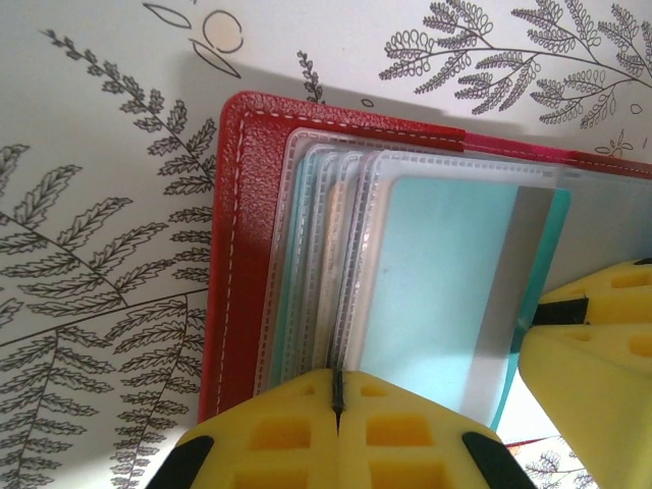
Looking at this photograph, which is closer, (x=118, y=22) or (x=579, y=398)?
(x=118, y=22)

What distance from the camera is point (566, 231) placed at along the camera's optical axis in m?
0.11

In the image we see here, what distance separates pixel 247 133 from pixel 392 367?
0.06 metres

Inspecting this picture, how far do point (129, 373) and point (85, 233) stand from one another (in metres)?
0.03

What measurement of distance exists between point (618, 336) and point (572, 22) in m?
0.08

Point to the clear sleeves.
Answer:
[306,255]

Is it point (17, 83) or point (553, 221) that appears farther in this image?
point (553, 221)

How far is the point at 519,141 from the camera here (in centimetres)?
11.2

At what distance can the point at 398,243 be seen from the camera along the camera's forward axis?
0.08 metres

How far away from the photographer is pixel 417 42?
91 mm

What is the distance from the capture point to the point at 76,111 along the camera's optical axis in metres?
0.07

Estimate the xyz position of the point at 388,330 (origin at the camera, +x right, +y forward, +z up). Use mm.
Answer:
(13, 89, -19)

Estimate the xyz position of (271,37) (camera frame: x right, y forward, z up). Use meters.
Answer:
(-0.011, 0.078, 0.041)

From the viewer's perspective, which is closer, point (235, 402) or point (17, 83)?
point (17, 83)

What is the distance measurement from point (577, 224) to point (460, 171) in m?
0.05

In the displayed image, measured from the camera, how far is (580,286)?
11.6 cm

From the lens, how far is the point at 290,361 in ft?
0.29

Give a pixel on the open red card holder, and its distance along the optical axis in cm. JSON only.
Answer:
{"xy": [240, 255], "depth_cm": 7.9}

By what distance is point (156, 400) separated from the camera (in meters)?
0.09
